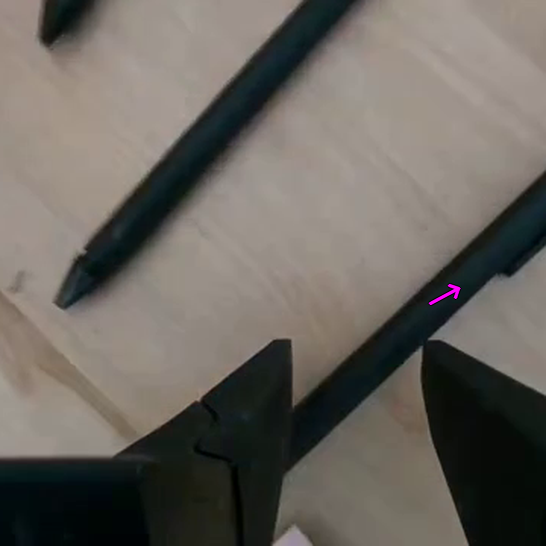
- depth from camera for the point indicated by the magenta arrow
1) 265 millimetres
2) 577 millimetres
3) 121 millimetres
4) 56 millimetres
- 3) 121 millimetres
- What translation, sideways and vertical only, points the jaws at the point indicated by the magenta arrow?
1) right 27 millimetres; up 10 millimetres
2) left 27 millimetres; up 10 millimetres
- 1) right 27 millimetres; up 10 millimetres
